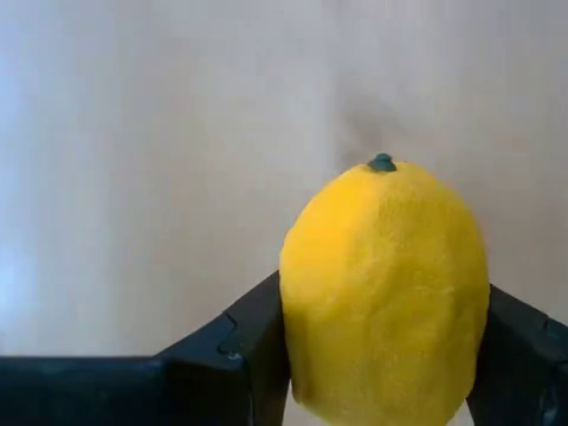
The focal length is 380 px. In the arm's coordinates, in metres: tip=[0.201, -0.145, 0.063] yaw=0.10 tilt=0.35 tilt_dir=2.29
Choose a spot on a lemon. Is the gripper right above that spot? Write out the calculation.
Lemon: pixel (383, 290)
Where the gripper would land: (360, 283)
Error right in the picture ~ 0.009 m
Error up in the picture ~ 0.010 m
Picture right, in the arm's axes = (cos(yaw), sin(yaw)) = (cos(0.10), sin(0.10)) = (0.995, 0.100)
Picture up, in the arm's axes = (-sin(yaw), cos(yaw)) = (-0.100, 0.995)
Move = error right * picture right + error up * picture up = 0.009 * (0.995, 0.100) + 0.010 * (-0.100, 0.995) = (0.008, 0.011) m
Goal = tip + move = (0.201, -0.145) + (0.008, 0.011) = (0.209, -0.134) m
Length of the move = sqrt(0.008**2 + 0.011**2) = 0.014 m
Lined up (within 0.02 m)? 0.014 < 0.02, so yes
